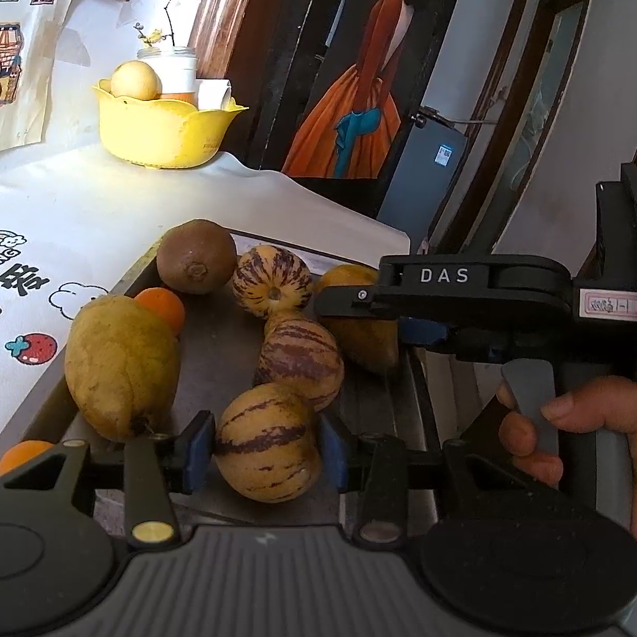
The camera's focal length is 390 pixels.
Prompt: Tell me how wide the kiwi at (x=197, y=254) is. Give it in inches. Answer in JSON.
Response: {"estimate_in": 2.1}

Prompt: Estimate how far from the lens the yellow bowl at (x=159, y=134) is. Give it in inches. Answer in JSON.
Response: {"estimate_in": 16.0}

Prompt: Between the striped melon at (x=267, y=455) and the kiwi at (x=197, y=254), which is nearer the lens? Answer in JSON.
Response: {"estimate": "striped melon"}

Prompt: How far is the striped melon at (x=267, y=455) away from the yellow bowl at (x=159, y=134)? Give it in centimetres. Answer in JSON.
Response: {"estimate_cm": 40.7}

